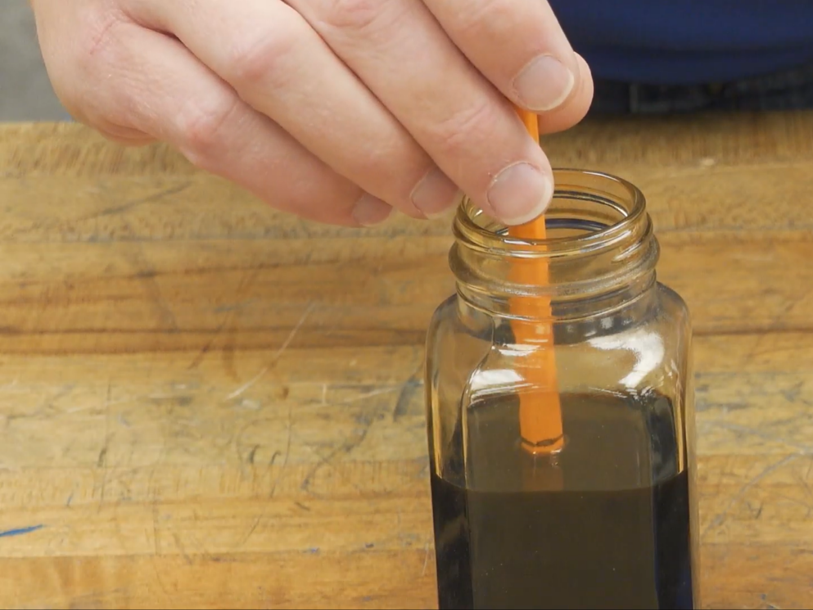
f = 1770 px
> longest dimension the jar mouth
In centimetres, please. Just the number.
4.0
